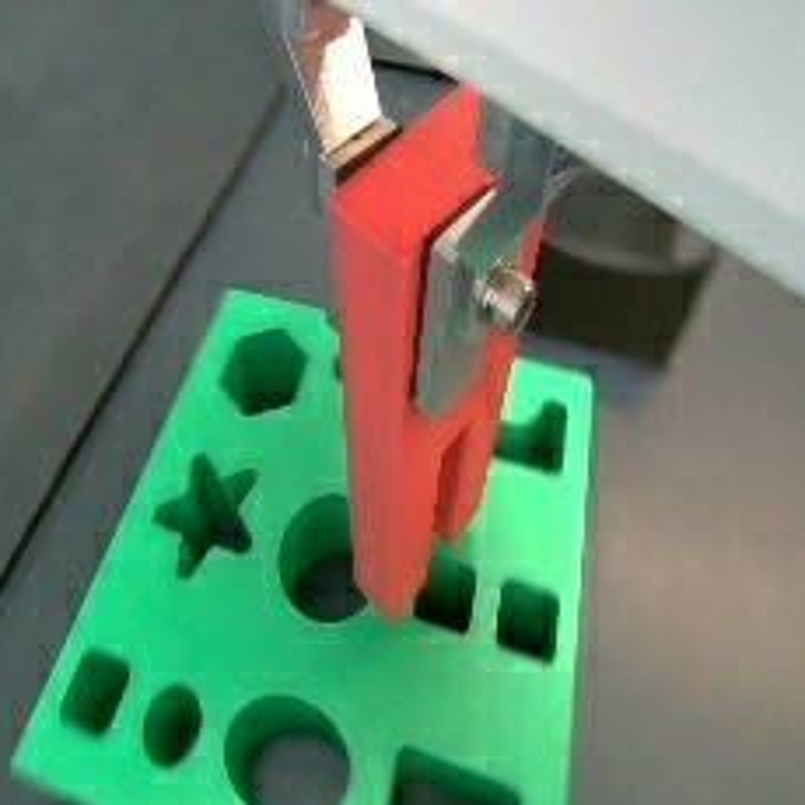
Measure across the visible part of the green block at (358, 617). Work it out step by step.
True size ≈ 22.9 cm
Edge pixels: (107, 556), (573, 670)
Apparent size = √((573 − 107)² + (670 − 556)²) = 480 px
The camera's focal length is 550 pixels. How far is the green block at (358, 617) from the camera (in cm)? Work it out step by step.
Distance = focal length × true size ÷ apparent size = 550 × 22.9 ÷ 480 = 26.2 cm
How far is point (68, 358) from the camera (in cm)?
36.8
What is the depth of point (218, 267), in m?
0.44
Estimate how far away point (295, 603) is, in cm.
31.2
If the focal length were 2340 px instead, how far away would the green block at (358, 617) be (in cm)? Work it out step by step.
Distance = focal length × true size ÷ apparent size = 2340 × 22.9 ÷ 480 = 111.6 cm
